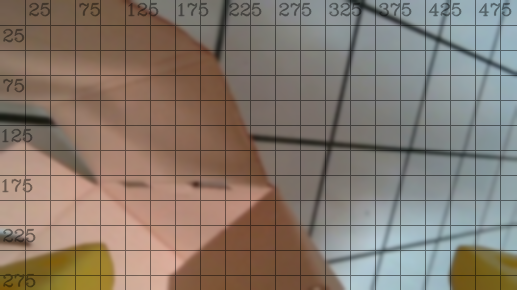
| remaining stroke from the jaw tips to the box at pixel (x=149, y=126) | 40mm |
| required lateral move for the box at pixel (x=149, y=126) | Left |
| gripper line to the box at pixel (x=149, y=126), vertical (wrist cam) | Up by 22mm |
